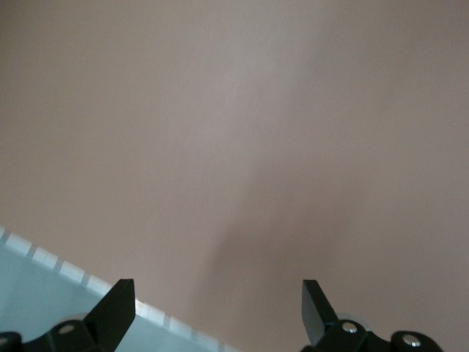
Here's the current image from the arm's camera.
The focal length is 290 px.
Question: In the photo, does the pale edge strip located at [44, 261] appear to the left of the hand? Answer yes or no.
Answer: yes

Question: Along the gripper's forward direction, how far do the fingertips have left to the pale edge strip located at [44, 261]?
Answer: around 7 in

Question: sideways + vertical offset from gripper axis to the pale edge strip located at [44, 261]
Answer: 9 in to the left, 2 in down

